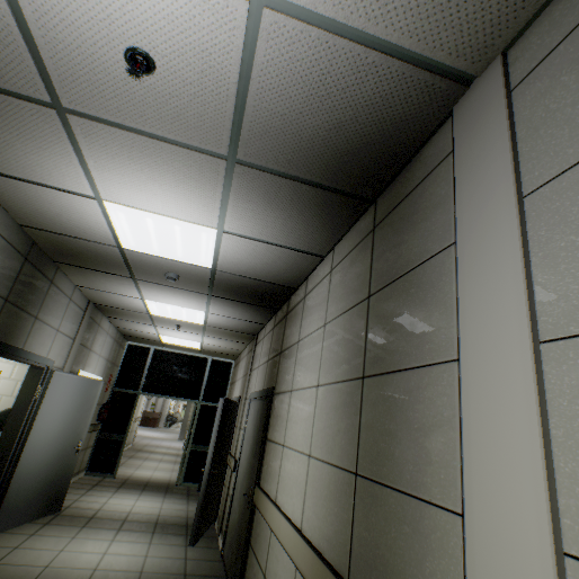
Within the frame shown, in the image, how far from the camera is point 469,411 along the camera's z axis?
45.6 inches

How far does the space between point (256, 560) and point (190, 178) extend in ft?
11.2

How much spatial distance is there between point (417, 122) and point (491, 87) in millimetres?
409

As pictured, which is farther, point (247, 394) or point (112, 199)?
point (247, 394)

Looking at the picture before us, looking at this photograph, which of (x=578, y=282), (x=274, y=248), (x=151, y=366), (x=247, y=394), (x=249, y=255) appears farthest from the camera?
(x=151, y=366)

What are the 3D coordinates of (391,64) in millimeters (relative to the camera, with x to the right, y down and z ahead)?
(443, -974, 1508)

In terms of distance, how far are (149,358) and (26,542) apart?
561cm

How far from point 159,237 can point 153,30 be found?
217cm

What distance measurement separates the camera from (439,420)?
1.33 meters

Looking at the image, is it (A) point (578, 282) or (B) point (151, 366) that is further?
(B) point (151, 366)

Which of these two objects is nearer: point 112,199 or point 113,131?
point 113,131

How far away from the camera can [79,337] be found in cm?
629

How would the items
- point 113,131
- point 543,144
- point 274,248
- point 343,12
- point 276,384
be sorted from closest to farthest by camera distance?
point 543,144 < point 343,12 < point 113,131 < point 274,248 < point 276,384

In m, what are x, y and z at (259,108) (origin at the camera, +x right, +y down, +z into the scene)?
(-0.15, -0.95, 1.85)

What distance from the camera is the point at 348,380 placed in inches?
88.3

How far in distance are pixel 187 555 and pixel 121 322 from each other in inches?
181

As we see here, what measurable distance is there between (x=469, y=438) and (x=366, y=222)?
66.7 inches

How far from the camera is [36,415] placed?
519 centimetres

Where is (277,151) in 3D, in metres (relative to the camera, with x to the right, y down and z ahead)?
(-0.07, -0.83, 2.13)

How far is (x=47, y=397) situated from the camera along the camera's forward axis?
5340 millimetres

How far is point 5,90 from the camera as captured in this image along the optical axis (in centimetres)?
205

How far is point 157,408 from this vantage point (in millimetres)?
33456

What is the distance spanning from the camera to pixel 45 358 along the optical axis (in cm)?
518
